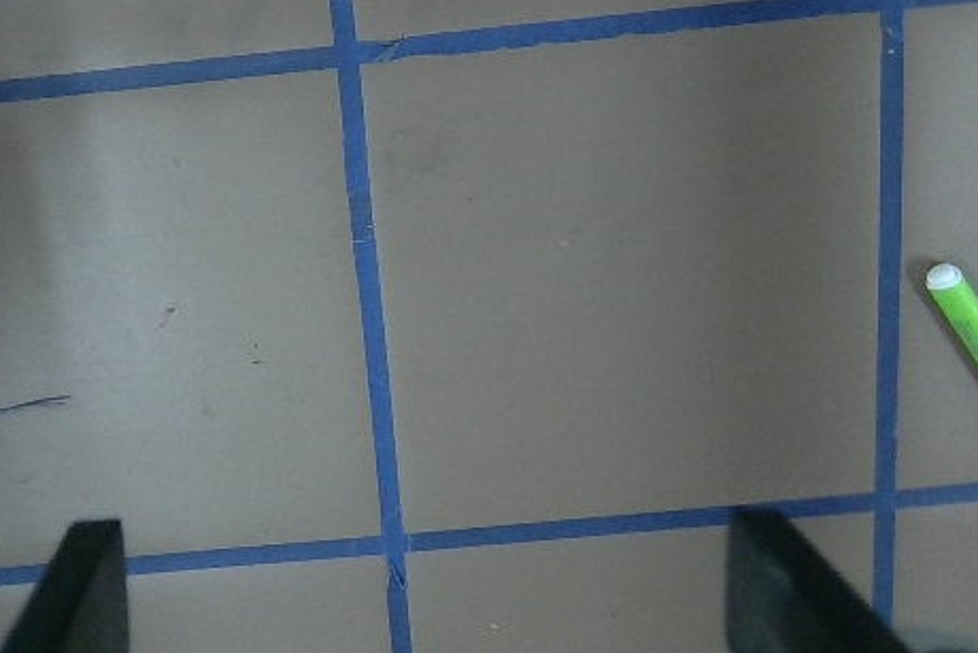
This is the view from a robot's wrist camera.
The axial distance from the jaws to the green marker pen is 27.9 centimeters.
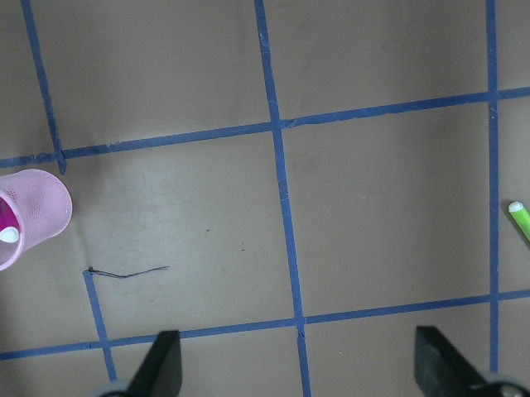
The axial distance from the jaws to the green marker pen is 27.4 centimeters.
